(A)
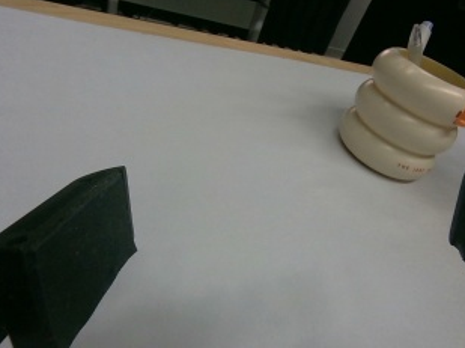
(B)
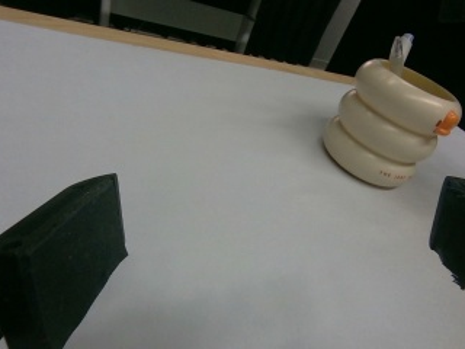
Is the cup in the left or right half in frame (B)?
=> Right
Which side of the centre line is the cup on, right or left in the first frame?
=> Right
